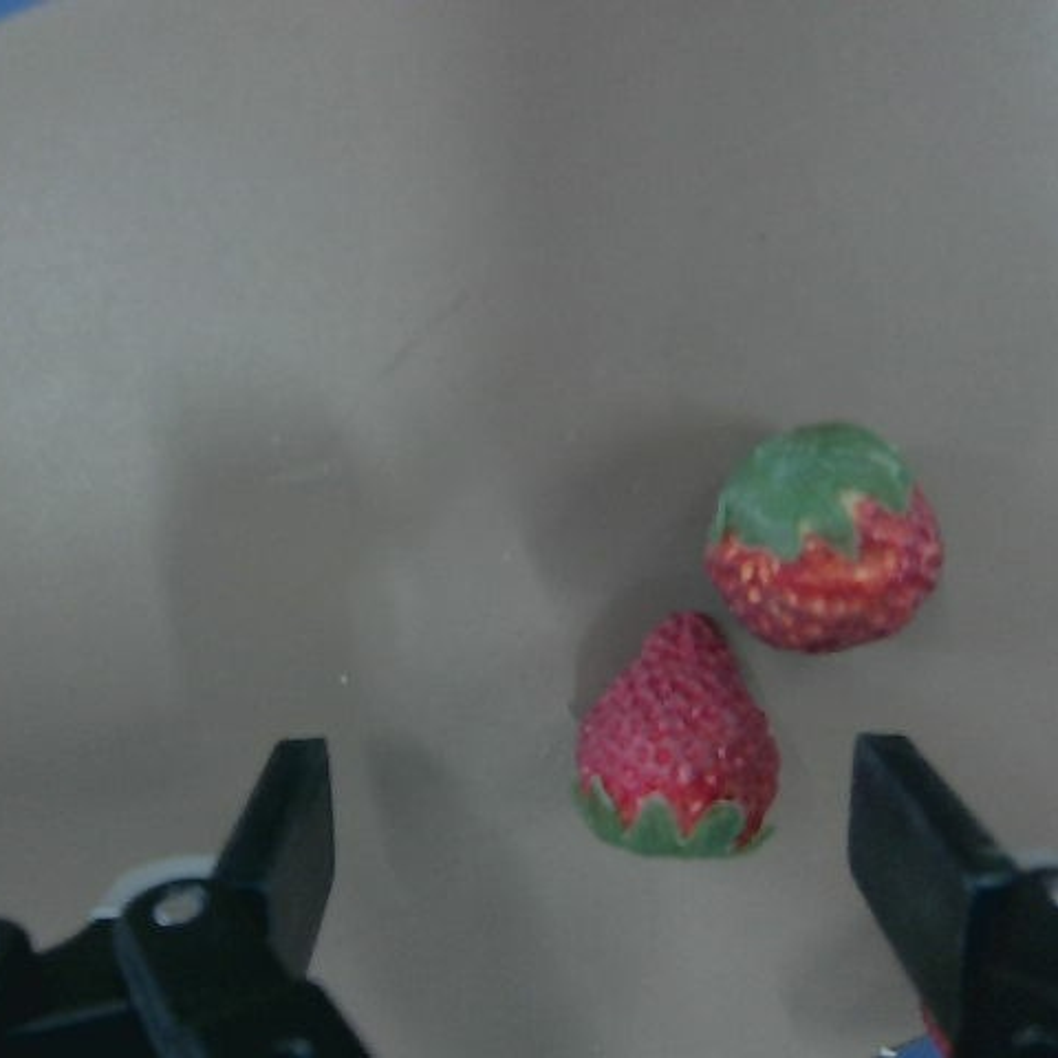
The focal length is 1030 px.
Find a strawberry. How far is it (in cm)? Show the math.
Location: (825, 538)
Edges: (761, 443), (878, 637)
Span in pixels = √((878 - 761)² + (637 - 443)²) = 227 px
True span ≈ 3.1 cm
Distance = focal length × true span / span in pixels = 1030 × 3.1 / 227 = 14.1 cm
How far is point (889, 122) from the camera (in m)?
0.143
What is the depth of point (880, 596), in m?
0.137
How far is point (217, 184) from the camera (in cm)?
13.2
